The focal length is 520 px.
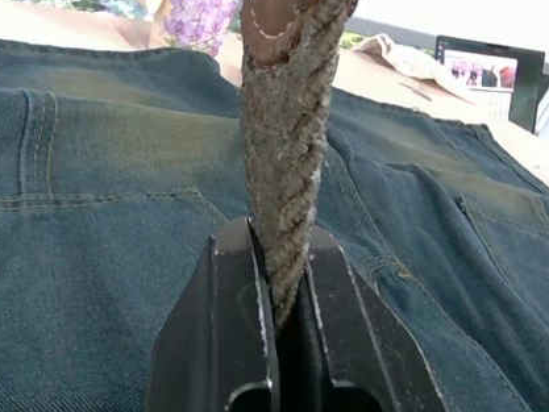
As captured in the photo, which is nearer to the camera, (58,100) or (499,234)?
(58,100)

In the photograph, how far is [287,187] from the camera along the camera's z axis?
70 millimetres

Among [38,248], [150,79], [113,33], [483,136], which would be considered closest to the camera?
[38,248]

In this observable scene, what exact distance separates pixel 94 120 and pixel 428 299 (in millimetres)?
192

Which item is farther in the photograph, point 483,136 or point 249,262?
point 483,136

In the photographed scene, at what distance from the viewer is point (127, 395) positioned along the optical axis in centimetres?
15.5

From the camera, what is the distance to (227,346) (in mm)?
62

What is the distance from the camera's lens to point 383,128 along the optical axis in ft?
1.602

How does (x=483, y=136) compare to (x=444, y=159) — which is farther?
(x=483, y=136)

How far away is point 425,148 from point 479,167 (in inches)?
2.03

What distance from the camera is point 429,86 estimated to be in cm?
73.4

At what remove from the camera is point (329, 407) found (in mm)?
61

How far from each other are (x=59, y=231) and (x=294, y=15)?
0.162 metres

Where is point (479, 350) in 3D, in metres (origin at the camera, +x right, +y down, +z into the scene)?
(0.091, 0.064, 0.239)

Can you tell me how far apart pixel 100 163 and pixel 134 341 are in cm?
10.7

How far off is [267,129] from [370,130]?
0.402 m

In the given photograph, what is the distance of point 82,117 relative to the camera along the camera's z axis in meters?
0.259

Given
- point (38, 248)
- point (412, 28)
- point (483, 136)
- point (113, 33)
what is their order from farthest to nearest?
point (412, 28) > point (483, 136) > point (113, 33) > point (38, 248)

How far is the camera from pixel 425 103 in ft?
2.115

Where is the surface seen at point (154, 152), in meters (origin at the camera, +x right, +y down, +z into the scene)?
(-0.065, -0.029, 0.275)

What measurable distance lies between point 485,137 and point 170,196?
433mm

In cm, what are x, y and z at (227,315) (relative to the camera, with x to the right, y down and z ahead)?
(-0.6, 1.4, 6.5)

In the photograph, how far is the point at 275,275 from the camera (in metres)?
0.072
